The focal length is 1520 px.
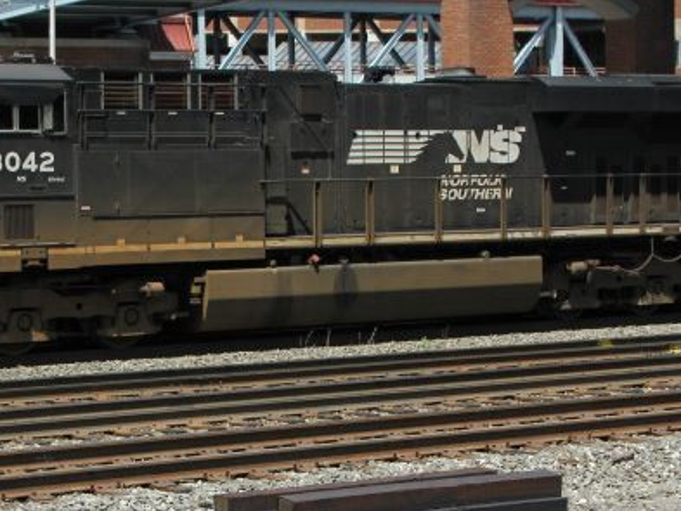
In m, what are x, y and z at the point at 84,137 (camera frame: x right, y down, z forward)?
(-3.55, -1.64, 20.91)

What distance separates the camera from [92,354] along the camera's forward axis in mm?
21138

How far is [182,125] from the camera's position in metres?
21.7

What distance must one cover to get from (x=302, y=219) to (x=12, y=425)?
8903mm

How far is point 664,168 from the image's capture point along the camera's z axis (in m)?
26.3

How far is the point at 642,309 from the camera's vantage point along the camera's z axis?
26.8m

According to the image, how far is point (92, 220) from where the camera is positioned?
20853 mm

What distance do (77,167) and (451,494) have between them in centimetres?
1118

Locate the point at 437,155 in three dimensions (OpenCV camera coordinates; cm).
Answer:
(150, -157, 2406)

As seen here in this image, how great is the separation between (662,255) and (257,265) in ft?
24.5

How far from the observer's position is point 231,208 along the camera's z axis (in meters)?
22.0

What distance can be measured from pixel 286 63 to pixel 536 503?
50168 mm

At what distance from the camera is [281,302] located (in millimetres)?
22314

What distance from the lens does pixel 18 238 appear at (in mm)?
20298

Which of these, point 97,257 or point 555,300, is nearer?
point 97,257

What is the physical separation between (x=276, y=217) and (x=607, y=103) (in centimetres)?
620

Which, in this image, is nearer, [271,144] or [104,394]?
[104,394]

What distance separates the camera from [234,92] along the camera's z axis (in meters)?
22.4

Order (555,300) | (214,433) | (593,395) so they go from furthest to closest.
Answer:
(555,300), (593,395), (214,433)

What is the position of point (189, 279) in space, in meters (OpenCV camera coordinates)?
(-2.19, 0.35, 22.06)

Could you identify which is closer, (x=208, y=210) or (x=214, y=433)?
(x=214, y=433)

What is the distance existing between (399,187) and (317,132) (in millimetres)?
1605

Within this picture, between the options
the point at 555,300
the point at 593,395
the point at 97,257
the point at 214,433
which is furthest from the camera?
the point at 555,300
